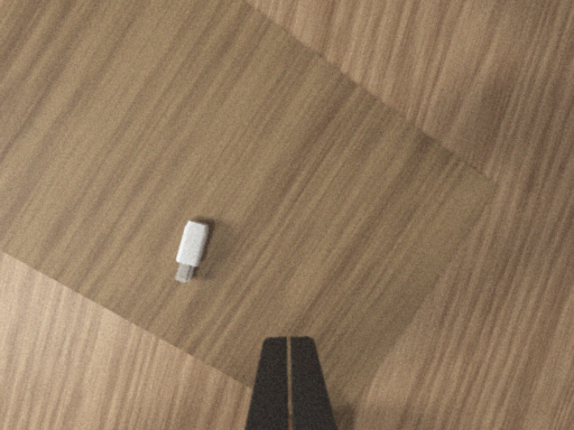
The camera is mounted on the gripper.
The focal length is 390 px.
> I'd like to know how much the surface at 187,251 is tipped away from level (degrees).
2 deg
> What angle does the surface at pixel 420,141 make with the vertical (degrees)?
90 deg
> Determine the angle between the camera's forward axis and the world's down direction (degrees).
9 deg
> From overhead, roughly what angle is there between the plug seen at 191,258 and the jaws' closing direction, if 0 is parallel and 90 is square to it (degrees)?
72 deg
